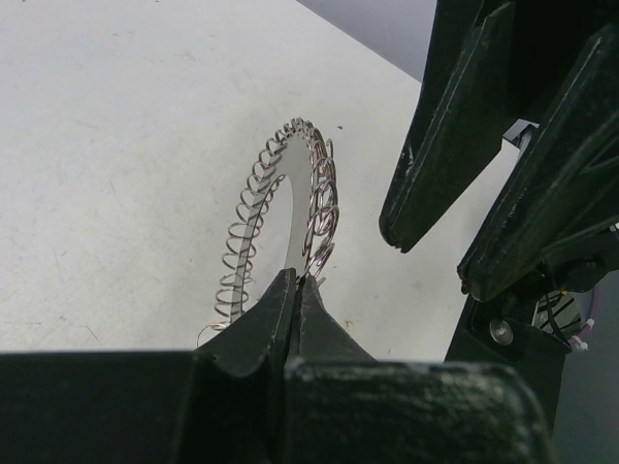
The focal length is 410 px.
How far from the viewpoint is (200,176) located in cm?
43.7

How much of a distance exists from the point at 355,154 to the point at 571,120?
1.434 feet

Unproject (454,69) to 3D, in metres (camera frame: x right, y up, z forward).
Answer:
(0.040, 0.045, 0.113)

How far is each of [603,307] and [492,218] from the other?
1.787 feet

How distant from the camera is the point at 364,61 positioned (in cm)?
62.3

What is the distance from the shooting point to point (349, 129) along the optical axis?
1.770 feet

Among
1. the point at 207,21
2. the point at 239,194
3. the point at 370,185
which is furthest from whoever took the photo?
the point at 207,21

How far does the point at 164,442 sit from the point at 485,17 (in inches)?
4.80

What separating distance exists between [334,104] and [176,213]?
27.2 cm

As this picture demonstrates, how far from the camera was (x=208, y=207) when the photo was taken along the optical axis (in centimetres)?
42.2

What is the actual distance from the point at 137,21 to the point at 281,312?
557mm

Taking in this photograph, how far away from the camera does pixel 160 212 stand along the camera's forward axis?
403 mm

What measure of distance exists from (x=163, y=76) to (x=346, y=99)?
0.789 feet

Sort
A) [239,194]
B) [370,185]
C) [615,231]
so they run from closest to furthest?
[615,231]
[239,194]
[370,185]

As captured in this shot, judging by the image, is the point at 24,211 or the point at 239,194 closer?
the point at 24,211

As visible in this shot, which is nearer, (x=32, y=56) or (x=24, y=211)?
(x=24, y=211)

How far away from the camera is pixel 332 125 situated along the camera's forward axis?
534 mm

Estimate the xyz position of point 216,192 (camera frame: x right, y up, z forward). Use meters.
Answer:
(-0.099, 0.042, 0.434)

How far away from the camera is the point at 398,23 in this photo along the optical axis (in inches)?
25.66

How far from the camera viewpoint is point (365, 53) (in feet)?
2.085

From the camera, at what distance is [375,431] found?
0.098 feet

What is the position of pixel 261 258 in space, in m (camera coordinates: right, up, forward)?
(-0.048, -0.027, 0.411)

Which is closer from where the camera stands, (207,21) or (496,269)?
(496,269)
